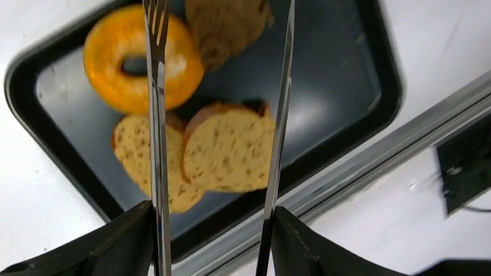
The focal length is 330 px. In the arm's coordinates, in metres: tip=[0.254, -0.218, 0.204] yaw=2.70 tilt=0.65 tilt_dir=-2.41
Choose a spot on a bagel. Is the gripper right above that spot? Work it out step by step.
Bagel: pixel (138, 58)
Where the gripper would land: (167, 140)
Error right in the image ≈ -0.022 m
Error up in the image ≈ 0.073 m
Image right, in the arm's axes = (cos(yaw), sin(yaw)) = (cos(2.70), sin(2.70)) = (-0.904, 0.427)
Image up, in the arm's axes = (-sin(yaw), cos(yaw)) = (-0.427, -0.904)
Move = error right × image right + error up × image up = -0.022 × (-0.904, 0.427) + 0.073 × (-0.427, -0.904) = (-0.011, -0.075) m
Goal = tip + move = (0.254, -0.218) + (-0.011, -0.075) = (0.243, -0.293) m
Length of the move = √((-0.011)² + (-0.075)²) = 0.076 m
Lined up (within 0.02 m)? 0.076 ≥ 0.02, so no
